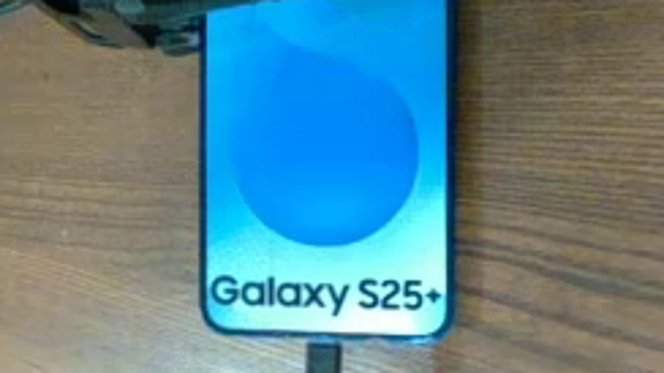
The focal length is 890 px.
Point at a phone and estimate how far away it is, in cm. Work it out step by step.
Location: (322, 63)
Opposite edges: (202, 72), (450, 72)
Span in pixels = 450 - 202 = 248 px
Actual span ≈ 7.6 cm
Depth = focal length × actual span / span in pixels = 890 × 7.6 / 248 = 27.3 cm
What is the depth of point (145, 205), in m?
0.373
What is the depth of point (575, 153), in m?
0.237
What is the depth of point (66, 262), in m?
0.416
